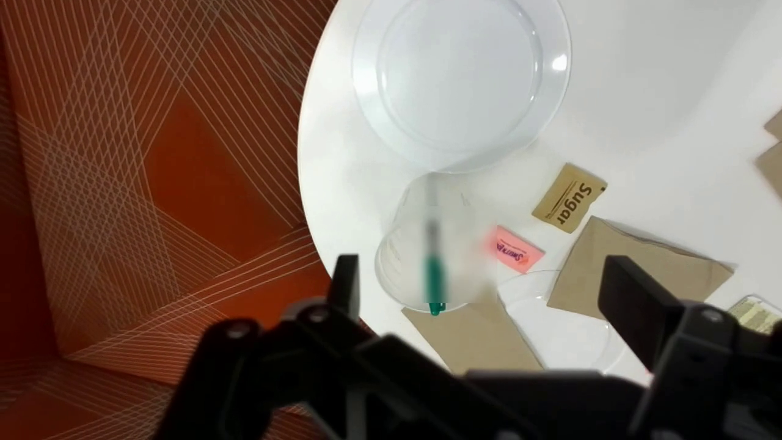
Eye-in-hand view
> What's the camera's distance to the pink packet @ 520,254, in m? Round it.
0.48
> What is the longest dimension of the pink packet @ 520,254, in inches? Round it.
2
